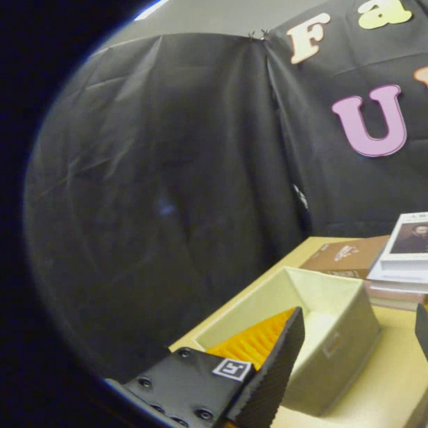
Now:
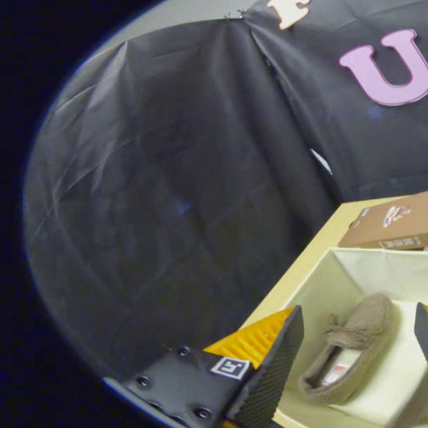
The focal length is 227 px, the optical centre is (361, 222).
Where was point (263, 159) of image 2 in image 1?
[251, 186]
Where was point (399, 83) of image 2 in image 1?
[377, 136]
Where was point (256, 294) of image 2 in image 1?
[220, 300]
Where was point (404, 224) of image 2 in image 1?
[350, 260]
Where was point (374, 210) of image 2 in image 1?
[332, 246]
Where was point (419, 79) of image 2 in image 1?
[394, 135]
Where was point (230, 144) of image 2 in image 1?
[226, 167]
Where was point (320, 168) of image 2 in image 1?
[298, 202]
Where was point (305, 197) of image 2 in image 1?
[279, 225]
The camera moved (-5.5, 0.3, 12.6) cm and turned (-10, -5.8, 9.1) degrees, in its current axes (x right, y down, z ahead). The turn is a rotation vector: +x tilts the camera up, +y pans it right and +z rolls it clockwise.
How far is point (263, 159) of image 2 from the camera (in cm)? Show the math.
In image 1: (251, 186)
Lens distortion: too large to triangulate
Depth by eye ≈ 76.1 cm
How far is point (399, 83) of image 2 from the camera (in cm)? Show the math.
In image 1: (377, 136)
Lens distortion: too large to triangulate
Depth by eye ≈ 63.4 cm
